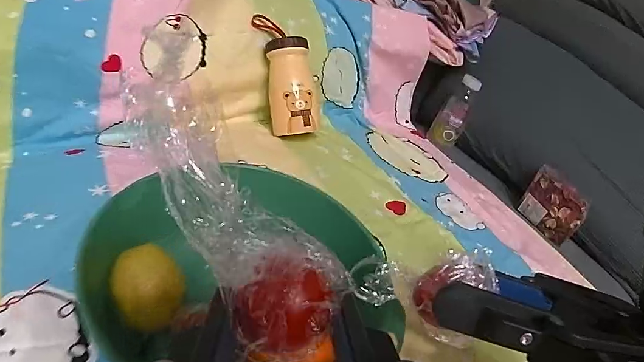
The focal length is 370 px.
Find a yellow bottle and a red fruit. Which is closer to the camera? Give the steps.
Yellow bottle: at (295, 103), depth ≈ 48.9 cm
Red fruit: at (281, 308), depth ≈ 10.1 cm
Depths: 10.1 < 48.9
Closer: red fruit
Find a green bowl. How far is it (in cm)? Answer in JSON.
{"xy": [136, 215], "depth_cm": 26.6}
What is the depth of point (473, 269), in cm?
13.8
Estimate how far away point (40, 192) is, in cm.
33.1
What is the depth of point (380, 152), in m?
0.583
